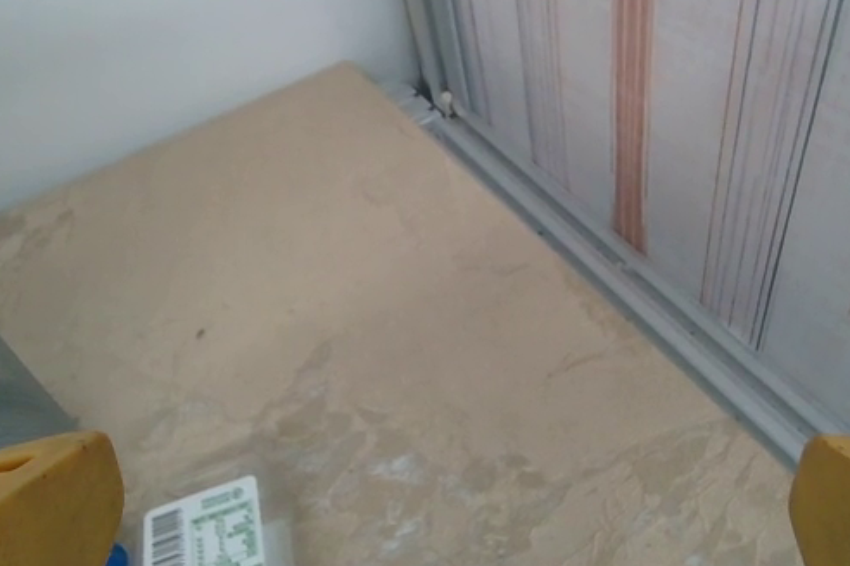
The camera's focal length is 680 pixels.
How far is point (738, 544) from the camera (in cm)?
29.5
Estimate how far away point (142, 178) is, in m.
0.578
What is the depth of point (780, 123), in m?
0.318
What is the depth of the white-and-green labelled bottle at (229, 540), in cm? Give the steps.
Actual size ≈ 6.9 cm
Endpoints: (142, 540), (292, 540)
Apparent size = 292 − 142 = 150 px
Distance = focal length × actual size / apparent size = 680 × 6.9 / 150 = 31.3 cm
